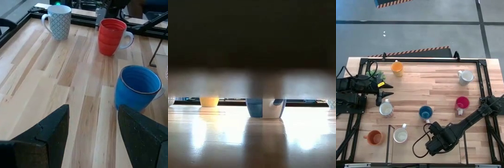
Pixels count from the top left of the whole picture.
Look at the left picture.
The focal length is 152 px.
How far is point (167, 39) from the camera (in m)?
0.665
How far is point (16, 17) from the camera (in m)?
2.520
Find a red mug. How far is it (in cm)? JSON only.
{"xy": [111, 36], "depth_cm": 47.0}
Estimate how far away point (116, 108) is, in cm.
38.1
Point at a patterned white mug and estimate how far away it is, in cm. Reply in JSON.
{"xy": [58, 21], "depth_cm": 52.0}
